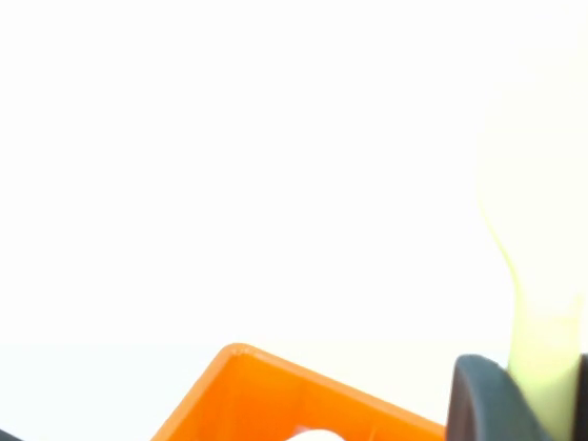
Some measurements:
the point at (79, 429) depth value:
36.3 centimeters
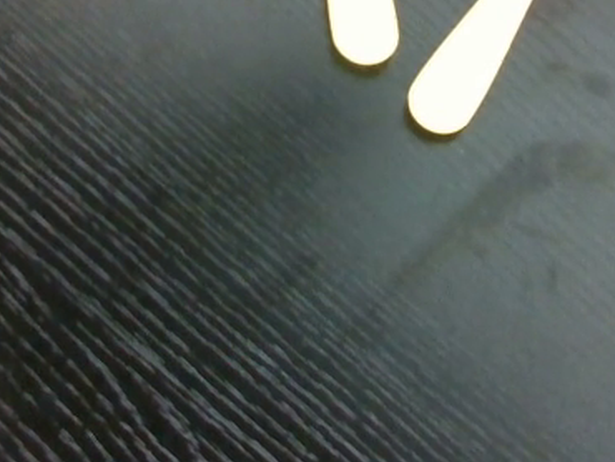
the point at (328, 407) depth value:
30.5 centimeters
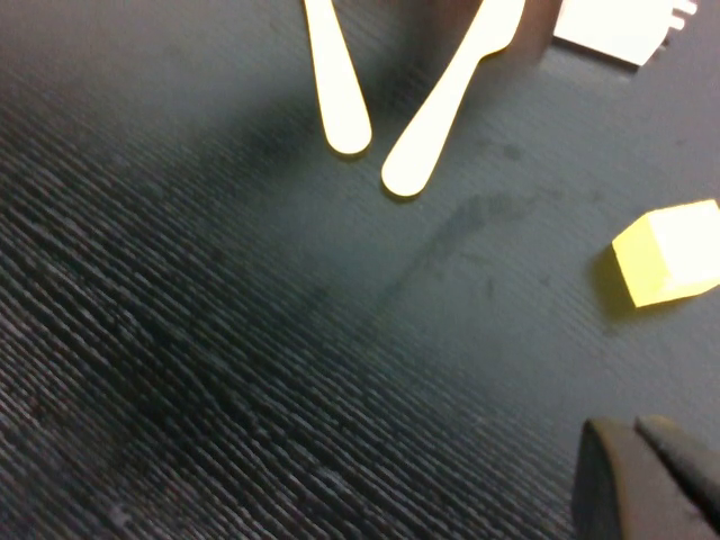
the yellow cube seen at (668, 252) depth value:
30.4 centimeters
